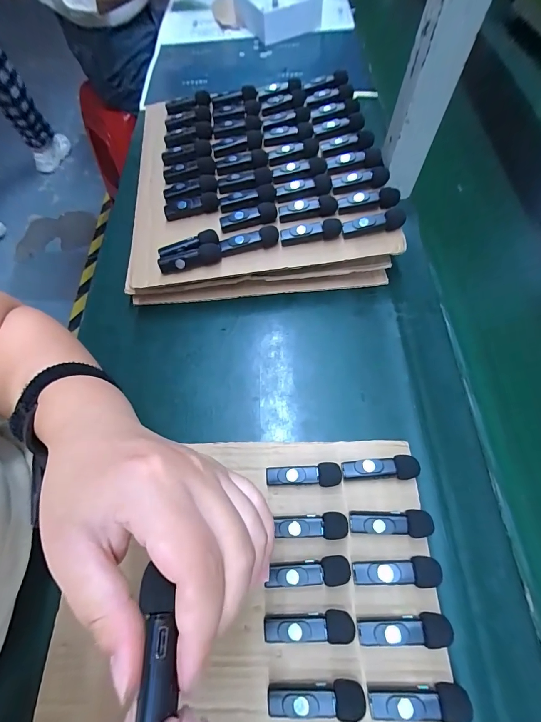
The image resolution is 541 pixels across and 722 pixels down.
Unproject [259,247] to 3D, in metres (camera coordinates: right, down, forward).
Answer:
(-0.012, -0.122, 0.354)

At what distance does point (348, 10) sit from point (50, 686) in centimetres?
101.1

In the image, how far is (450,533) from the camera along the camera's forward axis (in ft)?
0.889

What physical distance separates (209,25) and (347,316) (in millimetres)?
761

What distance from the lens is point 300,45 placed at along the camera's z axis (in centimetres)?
61.6

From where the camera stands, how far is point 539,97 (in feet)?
1.974

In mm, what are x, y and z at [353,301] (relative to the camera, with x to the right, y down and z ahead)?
(94, -68, 373)

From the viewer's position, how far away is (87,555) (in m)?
0.136

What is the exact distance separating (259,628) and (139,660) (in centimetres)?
16.3

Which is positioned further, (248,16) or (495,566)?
(248,16)

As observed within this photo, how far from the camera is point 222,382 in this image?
0.345 metres

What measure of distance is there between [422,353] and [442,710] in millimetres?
274

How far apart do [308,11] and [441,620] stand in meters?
0.887

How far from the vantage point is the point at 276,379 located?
34.2 centimetres

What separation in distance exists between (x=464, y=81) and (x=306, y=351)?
37.6cm

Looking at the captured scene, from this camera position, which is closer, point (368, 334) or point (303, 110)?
point (368, 334)

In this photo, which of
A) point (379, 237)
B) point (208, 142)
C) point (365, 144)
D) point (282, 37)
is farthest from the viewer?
point (282, 37)

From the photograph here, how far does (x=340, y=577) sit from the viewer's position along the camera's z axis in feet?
0.823

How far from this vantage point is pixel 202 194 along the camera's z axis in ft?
1.237

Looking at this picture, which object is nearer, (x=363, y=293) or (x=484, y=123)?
(x=363, y=293)

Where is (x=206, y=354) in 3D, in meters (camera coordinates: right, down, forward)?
(-0.070, -0.007, 0.359)

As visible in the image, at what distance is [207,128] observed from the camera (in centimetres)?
44.3

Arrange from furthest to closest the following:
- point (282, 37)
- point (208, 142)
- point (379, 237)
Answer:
point (282, 37) > point (208, 142) > point (379, 237)
